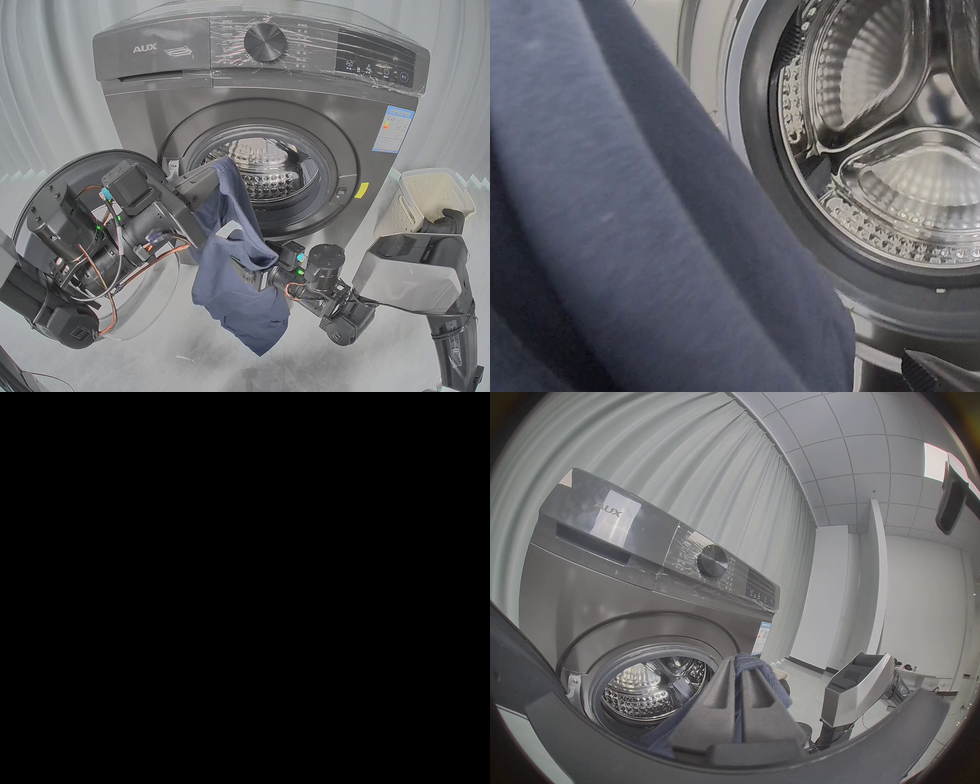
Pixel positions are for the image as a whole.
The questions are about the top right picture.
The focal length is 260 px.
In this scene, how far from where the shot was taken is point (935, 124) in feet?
1.09

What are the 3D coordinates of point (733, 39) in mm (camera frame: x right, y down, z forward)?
(-4, -130, 202)

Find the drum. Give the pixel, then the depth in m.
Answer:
(946, 129), 0.321 m

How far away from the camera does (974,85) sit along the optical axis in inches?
10.28

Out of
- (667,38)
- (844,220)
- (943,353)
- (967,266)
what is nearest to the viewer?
(943,353)

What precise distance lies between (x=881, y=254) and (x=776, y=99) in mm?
210

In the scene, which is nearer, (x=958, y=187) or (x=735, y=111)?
(x=735, y=111)

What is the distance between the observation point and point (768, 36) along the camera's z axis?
0.20 m

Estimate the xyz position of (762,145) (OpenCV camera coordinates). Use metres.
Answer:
(0.027, -0.052, 0.268)

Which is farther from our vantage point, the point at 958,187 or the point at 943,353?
the point at 958,187

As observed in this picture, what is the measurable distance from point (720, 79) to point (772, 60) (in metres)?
0.05

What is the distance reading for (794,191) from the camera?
0.973 feet

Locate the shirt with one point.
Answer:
[546,288]

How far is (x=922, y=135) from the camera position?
0.35 m

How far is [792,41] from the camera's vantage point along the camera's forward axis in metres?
0.23

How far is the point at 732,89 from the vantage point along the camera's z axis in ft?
0.75

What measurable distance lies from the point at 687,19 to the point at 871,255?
31.4cm

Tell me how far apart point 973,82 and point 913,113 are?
10.7 centimetres

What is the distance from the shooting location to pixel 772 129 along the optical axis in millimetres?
283
